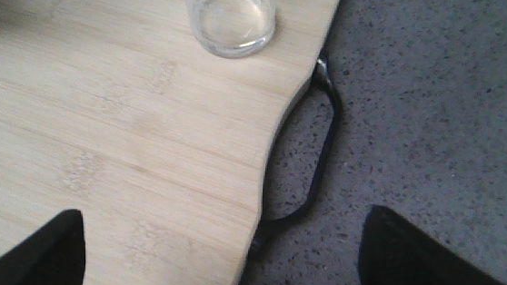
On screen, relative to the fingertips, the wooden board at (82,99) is higher.
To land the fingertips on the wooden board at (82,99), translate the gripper 7.2 cm to the left, 0.2 cm up and 11.3 cm forward.
